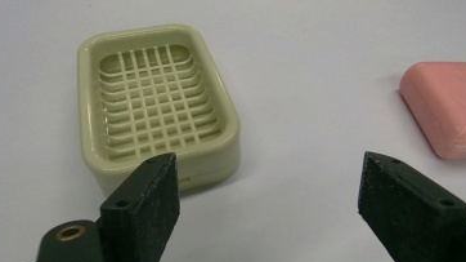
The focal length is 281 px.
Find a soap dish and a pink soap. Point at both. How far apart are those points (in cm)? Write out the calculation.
Soap dish: at (158, 107), depth ≈ 18.1 cm
Pink soap: at (461, 107), depth ≈ 18.2 cm
Offset across the image ≈ 19.8 cm
Depth offset = 18.2 - 18.1 = 0.1 cm
Straight-line distance = √(offset across the image² + depth offset²) = √(19.8² + 0.1²) = 19.8 cm
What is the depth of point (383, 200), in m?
0.088
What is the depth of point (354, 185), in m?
0.176
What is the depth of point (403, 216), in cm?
7.8
